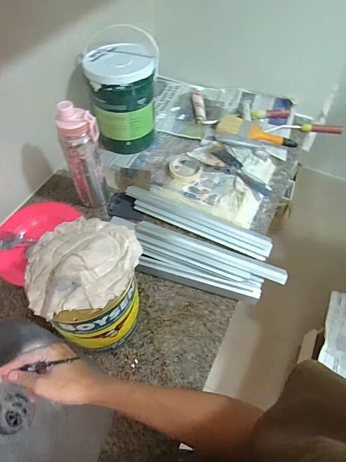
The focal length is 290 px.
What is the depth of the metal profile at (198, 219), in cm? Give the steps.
Endpoints: (125, 193), (271, 251)
True span ≈ 37.8 cm
Span in pixels = √((271 − 125)² + (251 − 193)²) = 157 px
Depth = focal length × true span ÷ span in pixels = 290 × 37.8 ÷ 157 = 69.8 cm
